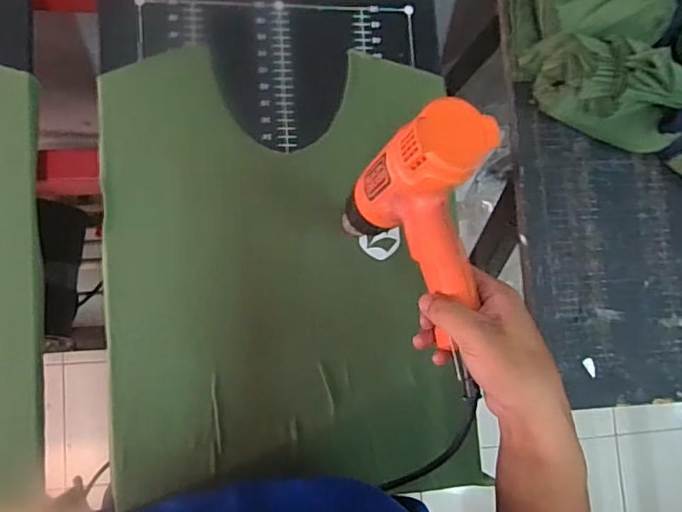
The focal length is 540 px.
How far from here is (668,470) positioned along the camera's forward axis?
1516mm

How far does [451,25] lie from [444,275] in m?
0.77

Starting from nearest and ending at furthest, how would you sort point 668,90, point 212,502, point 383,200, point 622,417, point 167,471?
point 212,502 → point 383,200 → point 167,471 → point 668,90 → point 622,417

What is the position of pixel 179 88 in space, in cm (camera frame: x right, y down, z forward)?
(-18.4, -18.5, 60.2)

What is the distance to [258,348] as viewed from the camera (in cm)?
57.4

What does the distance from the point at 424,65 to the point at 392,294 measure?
0.29 metres

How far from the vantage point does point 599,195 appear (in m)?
0.69

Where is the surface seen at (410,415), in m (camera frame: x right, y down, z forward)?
(0.076, 0.182, 0.602)

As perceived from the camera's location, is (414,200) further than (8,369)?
No

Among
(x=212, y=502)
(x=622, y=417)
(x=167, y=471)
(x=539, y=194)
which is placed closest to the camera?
(x=212, y=502)

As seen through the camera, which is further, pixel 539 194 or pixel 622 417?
pixel 622 417

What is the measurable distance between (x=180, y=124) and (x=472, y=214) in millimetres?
1017

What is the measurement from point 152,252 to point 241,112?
191mm

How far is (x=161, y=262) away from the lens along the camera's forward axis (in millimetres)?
564

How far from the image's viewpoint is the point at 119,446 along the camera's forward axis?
0.53m

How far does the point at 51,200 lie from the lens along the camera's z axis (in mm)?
952

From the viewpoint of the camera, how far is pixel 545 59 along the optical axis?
0.66m

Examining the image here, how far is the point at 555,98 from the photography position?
665 mm

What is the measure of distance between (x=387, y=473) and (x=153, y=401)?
0.870 ft

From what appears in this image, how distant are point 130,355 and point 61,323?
54.1 cm

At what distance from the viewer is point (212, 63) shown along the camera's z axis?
62.8 centimetres

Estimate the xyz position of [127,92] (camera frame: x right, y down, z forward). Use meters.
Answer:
(-0.238, -0.179, 0.588)

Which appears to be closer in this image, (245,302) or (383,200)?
(383,200)
